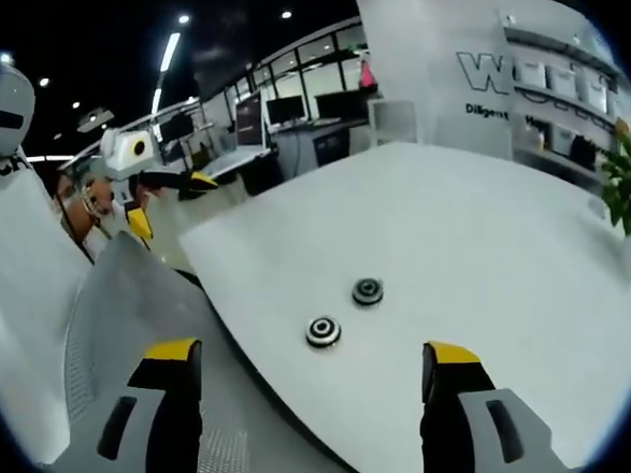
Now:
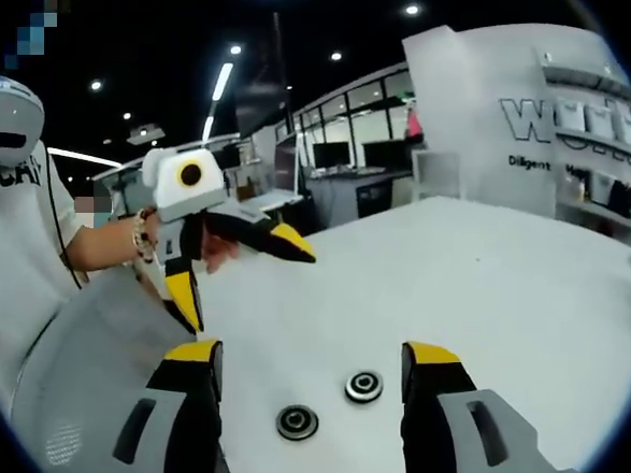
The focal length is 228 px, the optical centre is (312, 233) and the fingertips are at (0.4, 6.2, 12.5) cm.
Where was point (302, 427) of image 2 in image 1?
[328, 332]
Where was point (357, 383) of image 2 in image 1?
[362, 288]
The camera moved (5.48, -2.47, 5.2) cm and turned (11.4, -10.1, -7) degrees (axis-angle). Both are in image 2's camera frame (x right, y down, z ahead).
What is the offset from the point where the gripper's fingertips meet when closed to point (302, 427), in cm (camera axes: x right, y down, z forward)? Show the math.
Match in image 1: (328, 332)
Lens distortion: too large to triangulate
Depth by eye ~ 16.3 cm
Right of the camera ~ -0.9 cm
Down from the camera ~ 19.0 cm
From the fingertips = (right, down, depth) - fingertips = (-0.9, 19.0, 16.3) - (0.4, 6.2, 12.5) = (-1.3, 12.8, 3.8) cm
Would the fingertips close on that exact spot? no
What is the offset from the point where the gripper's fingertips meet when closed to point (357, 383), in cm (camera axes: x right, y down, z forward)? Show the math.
Match in image 1: (362, 288)
Lens distortion: too large to triangulate
Depth by eye ~ 20.8 cm
Right of the camera ~ 5.0 cm
Down from the camera ~ 16.5 cm
From the fingertips = (right, down, depth) - fingertips = (5.0, 16.5, 20.8) - (0.4, 6.2, 12.5) = (4.6, 10.3, 8.3) cm
Would the fingertips close on that exact spot? no
